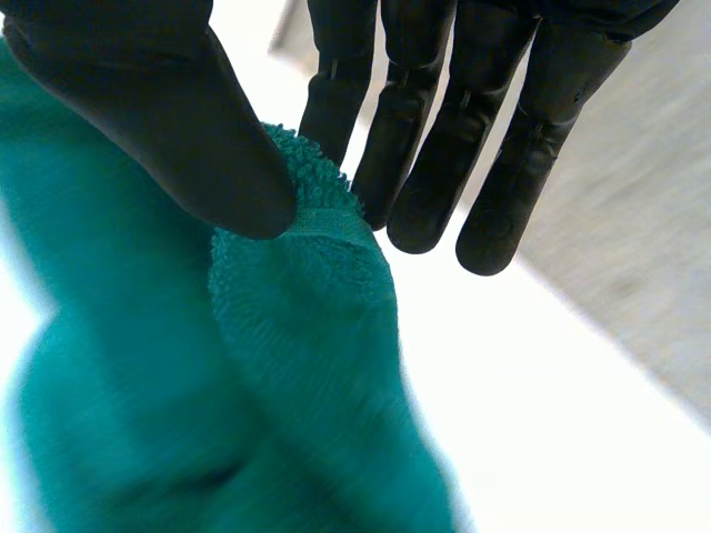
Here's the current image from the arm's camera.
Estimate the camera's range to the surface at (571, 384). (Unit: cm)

Roughly 46.1cm from the viewpoint.

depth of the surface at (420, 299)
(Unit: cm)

Estimated at 43.7cm.

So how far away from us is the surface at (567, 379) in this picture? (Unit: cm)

46.4cm, roughly.

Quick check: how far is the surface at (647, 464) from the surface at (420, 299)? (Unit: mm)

Around 267mm.

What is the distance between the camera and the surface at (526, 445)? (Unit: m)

Depth: 0.354m.

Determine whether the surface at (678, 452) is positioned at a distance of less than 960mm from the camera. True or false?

True

